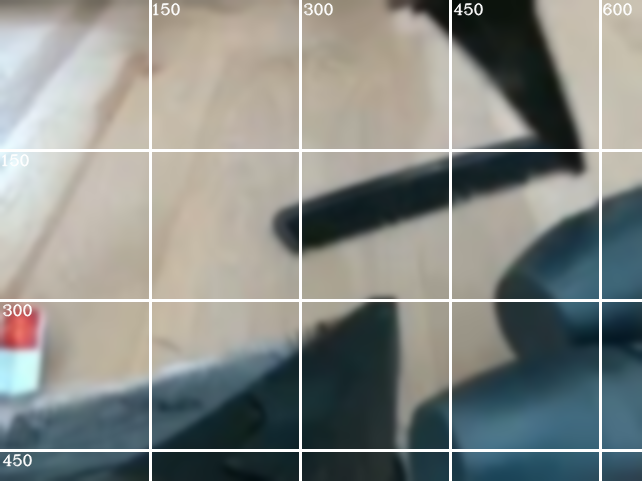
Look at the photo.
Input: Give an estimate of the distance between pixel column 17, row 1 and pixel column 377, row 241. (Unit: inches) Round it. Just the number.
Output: 15
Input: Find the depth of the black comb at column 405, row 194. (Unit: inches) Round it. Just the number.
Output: 12
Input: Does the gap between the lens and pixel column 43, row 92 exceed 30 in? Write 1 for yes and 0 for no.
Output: 0
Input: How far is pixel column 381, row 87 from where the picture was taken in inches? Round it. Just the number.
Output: 16
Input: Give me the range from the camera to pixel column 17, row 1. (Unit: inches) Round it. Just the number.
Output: 22
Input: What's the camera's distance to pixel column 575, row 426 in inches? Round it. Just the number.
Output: 6
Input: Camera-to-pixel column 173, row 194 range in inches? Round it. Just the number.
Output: 13
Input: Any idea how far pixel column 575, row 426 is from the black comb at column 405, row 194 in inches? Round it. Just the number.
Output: 6
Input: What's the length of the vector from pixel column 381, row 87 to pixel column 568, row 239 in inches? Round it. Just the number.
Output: 8
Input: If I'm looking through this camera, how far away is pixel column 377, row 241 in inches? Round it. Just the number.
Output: 11
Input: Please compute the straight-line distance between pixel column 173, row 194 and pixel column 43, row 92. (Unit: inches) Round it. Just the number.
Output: 6
